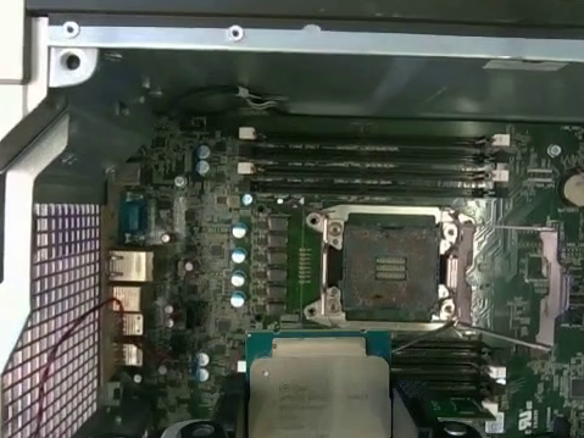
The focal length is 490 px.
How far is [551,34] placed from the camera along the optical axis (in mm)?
145

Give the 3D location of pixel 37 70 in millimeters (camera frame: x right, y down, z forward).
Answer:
(-78, -46, 145)

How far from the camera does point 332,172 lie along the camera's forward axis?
294 mm

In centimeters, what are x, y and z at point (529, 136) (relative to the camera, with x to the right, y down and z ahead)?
(14.6, -5.1, 29.5)

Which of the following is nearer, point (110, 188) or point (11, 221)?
point (11, 221)

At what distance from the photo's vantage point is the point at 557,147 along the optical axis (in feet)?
0.96

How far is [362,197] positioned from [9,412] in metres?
0.21

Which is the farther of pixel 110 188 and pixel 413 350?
pixel 413 350

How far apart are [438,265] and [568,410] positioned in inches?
4.86

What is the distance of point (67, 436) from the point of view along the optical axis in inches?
8.76

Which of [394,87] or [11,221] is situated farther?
[394,87]

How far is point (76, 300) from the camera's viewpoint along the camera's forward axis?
0.755 ft

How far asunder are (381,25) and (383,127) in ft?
0.50

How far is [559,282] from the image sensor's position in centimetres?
24.0

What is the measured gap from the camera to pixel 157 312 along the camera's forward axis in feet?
0.96

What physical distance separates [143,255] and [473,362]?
0.677 feet

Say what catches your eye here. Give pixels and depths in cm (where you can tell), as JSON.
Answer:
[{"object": "motherboard", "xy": [535, 276]}, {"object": "cpu", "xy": [317, 415], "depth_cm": 14.7}, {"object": "socket", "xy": [389, 269], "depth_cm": 29.4}]

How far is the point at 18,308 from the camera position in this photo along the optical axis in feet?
0.52
